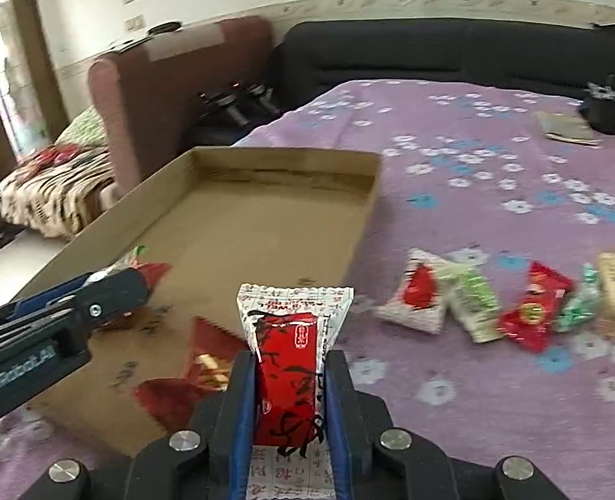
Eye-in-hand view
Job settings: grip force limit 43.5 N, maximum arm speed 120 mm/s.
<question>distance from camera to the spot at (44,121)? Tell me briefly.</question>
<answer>Looks like 2.63 meters.</answer>
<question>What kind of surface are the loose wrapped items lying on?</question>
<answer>They are lying on a purple cloth with white and blue flowers.</answer>
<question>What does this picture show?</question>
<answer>A gripper holds a red and white wrapped packet near an open cardboard box with wrapped items in it, while more small wrapped items lie in a row on a purple flowered cloth.</answer>
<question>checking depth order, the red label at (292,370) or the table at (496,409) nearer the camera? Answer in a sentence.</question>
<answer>The red label sits closer.</answer>
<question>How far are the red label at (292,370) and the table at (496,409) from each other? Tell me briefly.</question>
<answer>Estimated: 0.12 meters.</answer>
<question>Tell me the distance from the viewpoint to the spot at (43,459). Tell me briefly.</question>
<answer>Roughly 0.16 meters from the viewpoint.</answer>
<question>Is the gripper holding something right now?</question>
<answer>Yes, the gripper is holding a wrapped packet.</answer>
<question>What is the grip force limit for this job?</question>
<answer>43.5 N</answer>
